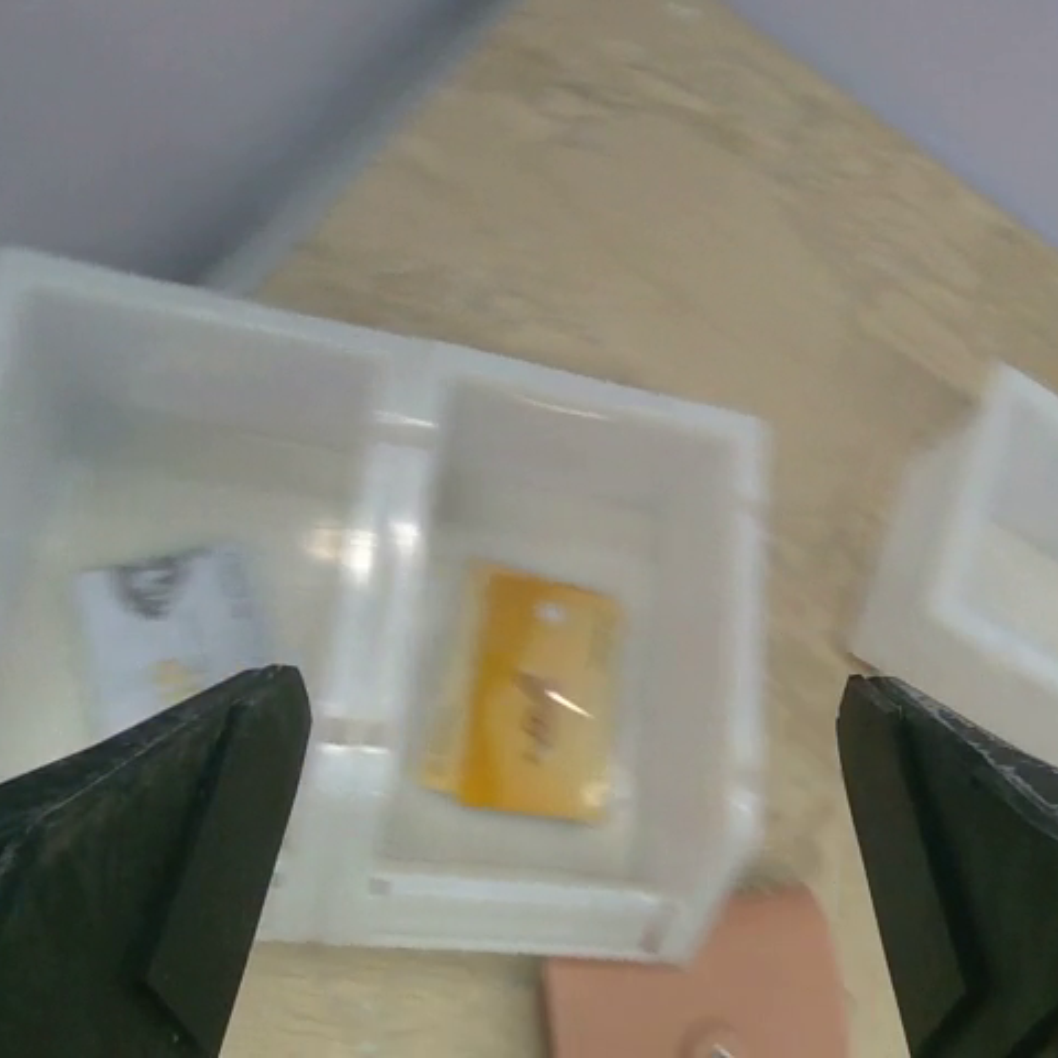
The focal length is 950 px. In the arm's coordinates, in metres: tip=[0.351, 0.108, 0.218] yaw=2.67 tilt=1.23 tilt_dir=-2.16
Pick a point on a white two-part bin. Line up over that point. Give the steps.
White two-part bin: at (162, 417)
Where the gripper would land: (414, 809)
Gap right in the image ≈ -0.100 m
Gap up in the image ≈ 0.128 m
Image right, in the arm's axes = (cos(yaw), sin(yaw)) = (cos(2.67), sin(2.67)) = (-0.891, 0.454)
Image up, in the arm's axes = (-sin(yaw), cos(yaw)) = (-0.454, -0.891)
Move = gap right × image right + gap up × image up = -0.100 × (-0.891, 0.454) + 0.128 × (-0.454, -0.891) = (0.031, -0.159) m
New position = tip + move = (0.351, 0.108) + (0.031, -0.159) = (0.382, -0.051) m
Distance to move = √(0.031² + (-0.159)²) = 0.162 m
Lined up to begin with (within 0.02 m)? 0.162 ≥ 0.02, so no
